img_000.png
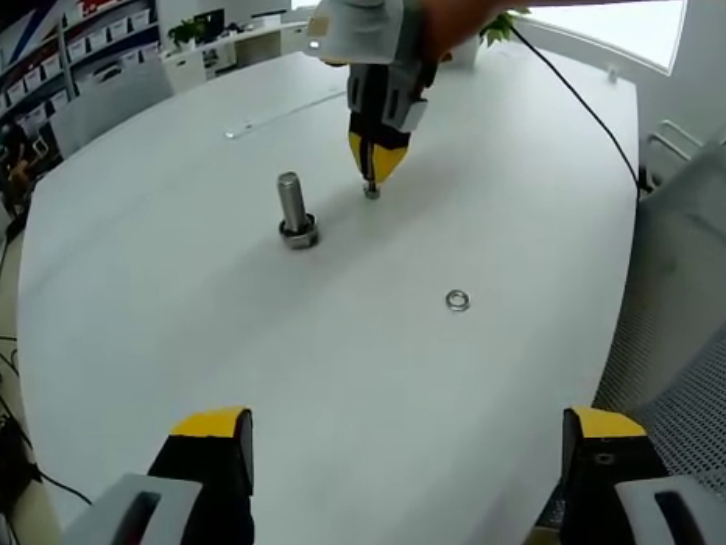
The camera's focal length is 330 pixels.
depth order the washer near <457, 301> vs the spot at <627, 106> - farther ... the spot at <627, 106>
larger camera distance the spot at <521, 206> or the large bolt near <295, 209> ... the spot at <521, 206>
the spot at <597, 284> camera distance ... 10 in
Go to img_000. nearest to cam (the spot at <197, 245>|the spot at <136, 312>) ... the spot at <136, 312>
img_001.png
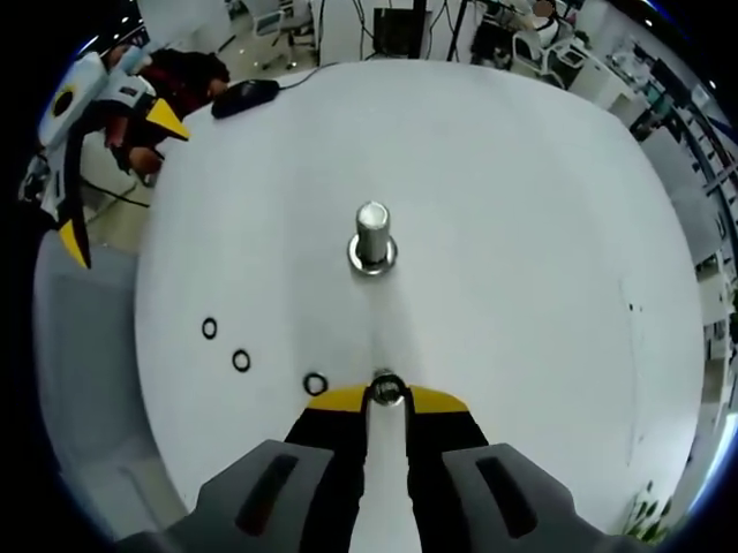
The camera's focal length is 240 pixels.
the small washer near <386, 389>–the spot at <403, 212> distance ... 6 in
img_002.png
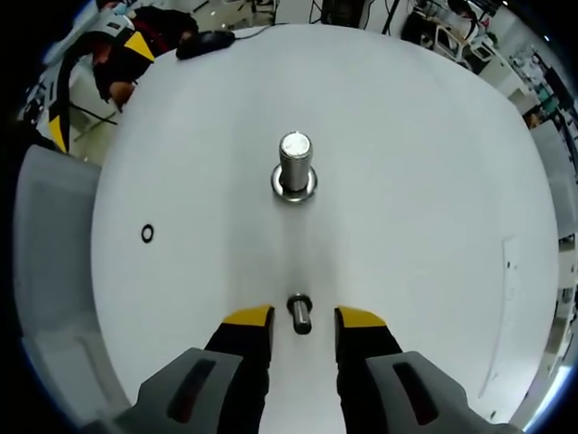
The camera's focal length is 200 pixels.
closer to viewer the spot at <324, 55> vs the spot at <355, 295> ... the spot at <355, 295>
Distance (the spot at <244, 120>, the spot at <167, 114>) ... 4 in
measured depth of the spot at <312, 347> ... 5 in
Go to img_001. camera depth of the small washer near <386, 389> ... 5 in
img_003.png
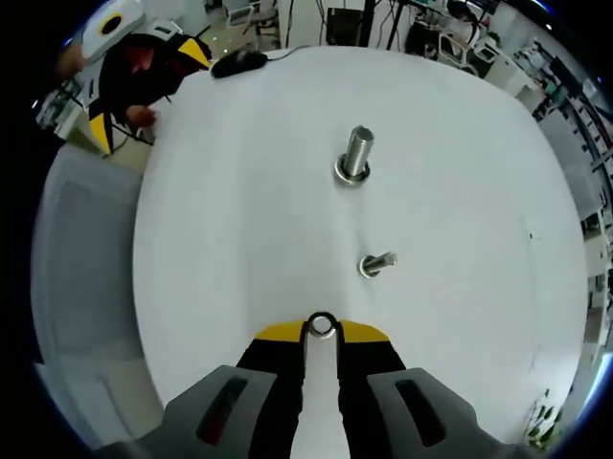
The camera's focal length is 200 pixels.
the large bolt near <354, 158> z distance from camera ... 6 in
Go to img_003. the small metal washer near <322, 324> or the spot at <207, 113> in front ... the small metal washer near <322, 324>
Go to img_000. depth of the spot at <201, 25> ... 71 in
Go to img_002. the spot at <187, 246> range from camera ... 6 in
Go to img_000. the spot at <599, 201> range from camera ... 13 in
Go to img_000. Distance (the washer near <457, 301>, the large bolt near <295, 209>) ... 6 in
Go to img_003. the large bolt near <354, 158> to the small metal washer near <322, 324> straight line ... 5 in
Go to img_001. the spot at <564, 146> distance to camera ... 10 in
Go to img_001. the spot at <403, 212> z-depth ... 8 in
